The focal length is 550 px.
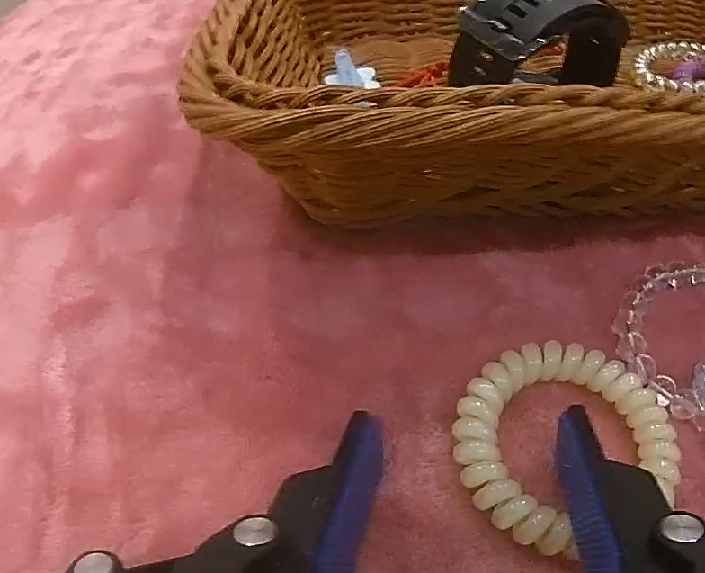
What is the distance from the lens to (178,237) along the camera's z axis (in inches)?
6.87

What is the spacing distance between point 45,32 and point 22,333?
313 millimetres

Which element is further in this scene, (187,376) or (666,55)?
(666,55)

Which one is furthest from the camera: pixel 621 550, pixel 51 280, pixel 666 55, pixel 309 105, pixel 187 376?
pixel 666 55

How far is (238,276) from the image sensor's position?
16.2 cm

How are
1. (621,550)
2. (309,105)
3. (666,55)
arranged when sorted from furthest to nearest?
(666,55), (309,105), (621,550)

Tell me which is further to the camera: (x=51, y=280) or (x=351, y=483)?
(x=51, y=280)

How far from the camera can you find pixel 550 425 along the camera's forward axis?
0.124 m

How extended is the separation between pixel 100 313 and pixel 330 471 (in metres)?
0.096

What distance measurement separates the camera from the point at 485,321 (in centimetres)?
14.7

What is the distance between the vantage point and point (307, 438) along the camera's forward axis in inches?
4.98

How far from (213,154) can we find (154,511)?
135 millimetres

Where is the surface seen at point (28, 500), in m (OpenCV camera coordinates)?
(-0.086, 0.052, 0.116)

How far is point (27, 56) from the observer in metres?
0.315

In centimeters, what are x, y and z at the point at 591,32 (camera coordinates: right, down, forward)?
(7.0, -8.0, 14.7)

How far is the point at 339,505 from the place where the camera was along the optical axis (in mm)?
88

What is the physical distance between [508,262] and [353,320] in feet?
0.165

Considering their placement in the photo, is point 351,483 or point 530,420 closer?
point 351,483

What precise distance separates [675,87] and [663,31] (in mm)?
100

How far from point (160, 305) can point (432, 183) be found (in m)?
0.085

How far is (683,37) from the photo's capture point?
251 mm

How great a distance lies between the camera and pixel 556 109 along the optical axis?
0.114m

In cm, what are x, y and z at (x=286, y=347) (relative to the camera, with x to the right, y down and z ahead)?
(-1.8, 1.6, 14.4)
